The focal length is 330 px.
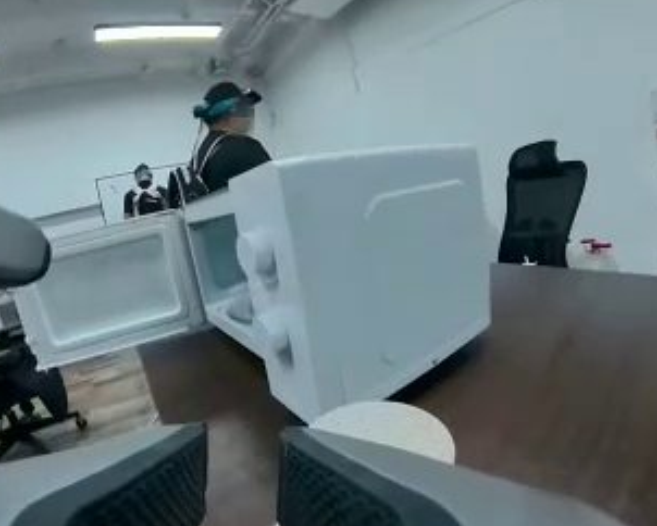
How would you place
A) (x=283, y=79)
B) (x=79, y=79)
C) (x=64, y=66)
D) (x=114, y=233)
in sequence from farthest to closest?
1. (x=283, y=79)
2. (x=79, y=79)
3. (x=64, y=66)
4. (x=114, y=233)

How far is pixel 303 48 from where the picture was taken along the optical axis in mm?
3747

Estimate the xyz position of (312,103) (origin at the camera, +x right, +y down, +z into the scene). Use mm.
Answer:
(-141, -1977, 3897)

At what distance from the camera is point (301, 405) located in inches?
11.72

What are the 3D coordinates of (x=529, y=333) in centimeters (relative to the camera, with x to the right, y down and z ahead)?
(27.7, 9.2, 43.3)

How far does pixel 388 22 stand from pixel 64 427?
13.384 feet

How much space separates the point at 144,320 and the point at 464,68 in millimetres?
2897

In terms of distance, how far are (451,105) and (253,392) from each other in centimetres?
290.5

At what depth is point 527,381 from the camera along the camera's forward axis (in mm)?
335

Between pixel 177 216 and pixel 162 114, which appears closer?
pixel 177 216

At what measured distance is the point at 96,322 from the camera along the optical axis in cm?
51.6

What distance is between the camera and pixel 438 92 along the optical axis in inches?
105.44

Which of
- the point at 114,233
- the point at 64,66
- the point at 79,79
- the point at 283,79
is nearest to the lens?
the point at 114,233

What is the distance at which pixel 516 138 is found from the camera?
230.8 cm

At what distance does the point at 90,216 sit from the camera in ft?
10.901

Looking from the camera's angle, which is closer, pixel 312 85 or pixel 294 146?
pixel 312 85

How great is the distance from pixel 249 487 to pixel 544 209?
5.831ft

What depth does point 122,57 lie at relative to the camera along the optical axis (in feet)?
9.915

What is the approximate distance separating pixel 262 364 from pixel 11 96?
4710 millimetres

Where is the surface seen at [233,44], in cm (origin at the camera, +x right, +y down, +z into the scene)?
(-107.6, -282.4, 366.2)

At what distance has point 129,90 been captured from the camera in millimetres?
3442

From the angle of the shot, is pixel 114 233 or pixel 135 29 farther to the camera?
pixel 135 29

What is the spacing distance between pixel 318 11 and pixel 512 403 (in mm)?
3716
